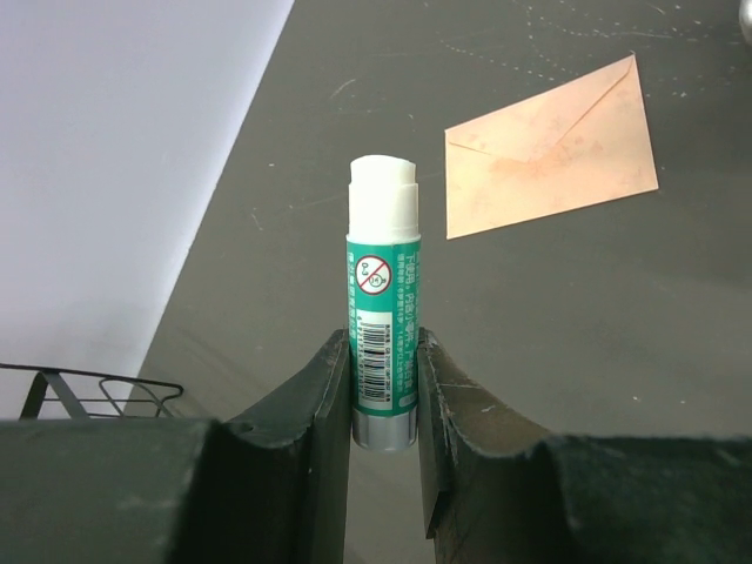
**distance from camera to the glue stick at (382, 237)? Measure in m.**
0.114

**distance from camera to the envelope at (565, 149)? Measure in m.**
0.352

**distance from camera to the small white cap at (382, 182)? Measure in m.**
0.112

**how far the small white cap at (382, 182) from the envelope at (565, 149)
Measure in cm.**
29.0

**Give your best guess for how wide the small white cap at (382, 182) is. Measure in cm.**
1.7

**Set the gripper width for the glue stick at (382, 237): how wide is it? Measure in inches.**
0.7

